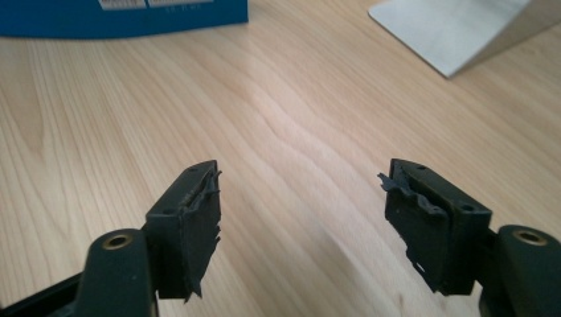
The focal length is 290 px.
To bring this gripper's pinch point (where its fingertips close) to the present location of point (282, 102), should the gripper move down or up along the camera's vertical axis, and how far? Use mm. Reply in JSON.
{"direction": "up", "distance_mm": 39}

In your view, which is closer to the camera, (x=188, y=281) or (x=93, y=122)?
(x=188, y=281)

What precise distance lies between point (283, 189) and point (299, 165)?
0.052ft

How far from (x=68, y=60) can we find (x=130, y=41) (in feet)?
0.127

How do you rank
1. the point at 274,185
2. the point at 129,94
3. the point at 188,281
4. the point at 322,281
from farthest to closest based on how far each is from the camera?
the point at 129,94 → the point at 274,185 → the point at 322,281 → the point at 188,281

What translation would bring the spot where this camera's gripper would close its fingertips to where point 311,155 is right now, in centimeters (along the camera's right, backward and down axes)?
(0.8, -3.9, -0.8)

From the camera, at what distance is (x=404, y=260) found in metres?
0.126

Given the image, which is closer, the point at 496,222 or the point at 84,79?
the point at 496,222

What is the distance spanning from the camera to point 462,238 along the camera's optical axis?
0.067 m

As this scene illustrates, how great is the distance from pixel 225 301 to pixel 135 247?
0.068 meters

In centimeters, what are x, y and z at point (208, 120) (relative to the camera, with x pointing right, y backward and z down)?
(-4.0, -16.0, -2.1)

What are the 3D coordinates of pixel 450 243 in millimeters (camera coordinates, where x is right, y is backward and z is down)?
(41, -68, 20)

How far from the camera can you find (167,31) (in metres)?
0.195

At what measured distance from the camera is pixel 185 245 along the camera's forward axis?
6.6cm

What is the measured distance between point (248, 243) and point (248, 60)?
118 mm

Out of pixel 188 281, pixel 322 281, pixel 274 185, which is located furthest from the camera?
pixel 274 185

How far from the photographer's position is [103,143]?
0.491 feet

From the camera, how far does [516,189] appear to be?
146 millimetres

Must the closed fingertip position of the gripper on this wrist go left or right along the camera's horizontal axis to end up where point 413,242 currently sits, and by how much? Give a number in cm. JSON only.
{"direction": "right", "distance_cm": 3.0}

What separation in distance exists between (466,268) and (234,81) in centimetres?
14.9

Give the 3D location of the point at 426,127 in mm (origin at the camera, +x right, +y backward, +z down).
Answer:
(84, -164, -18)

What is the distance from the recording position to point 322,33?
20.3 cm

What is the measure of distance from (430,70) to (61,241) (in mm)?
225

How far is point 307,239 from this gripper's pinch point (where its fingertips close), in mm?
34

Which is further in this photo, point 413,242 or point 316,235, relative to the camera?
point 316,235

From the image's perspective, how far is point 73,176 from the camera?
13.9 centimetres

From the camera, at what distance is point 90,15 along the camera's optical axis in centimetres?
17.9
